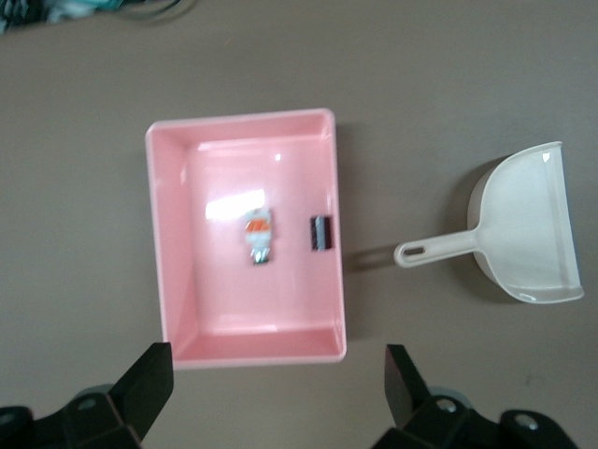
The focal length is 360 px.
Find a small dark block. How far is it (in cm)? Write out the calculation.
Position in the image: (321, 233)
Edges: (320, 215), (321, 250)
Size in pixels = sqrt((321 - 320)^2 + (250 - 215)^2) = 35 px
Real size ≈ 5.2 cm
Depth = focal length * real size / size in pixels = 360 * 5.2 / 35 = 53.5 cm
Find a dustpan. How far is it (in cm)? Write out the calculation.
Position in the image: (523, 224)
Edges: (397, 246), (569, 220)
Size in pixels = sqrt((569 - 397)^2 + (246 - 220)^2) = 174 px
Real size ≈ 26.3 cm
Depth = focal length * real size / size in pixels = 360 * 26.3 / 174 = 54.4 cm
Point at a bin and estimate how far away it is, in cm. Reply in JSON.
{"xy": [177, 281], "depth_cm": 51.8}
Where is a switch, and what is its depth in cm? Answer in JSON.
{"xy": [259, 238], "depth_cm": 56.1}
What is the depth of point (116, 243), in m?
0.573
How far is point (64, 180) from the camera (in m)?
0.574
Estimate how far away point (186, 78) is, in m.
0.561
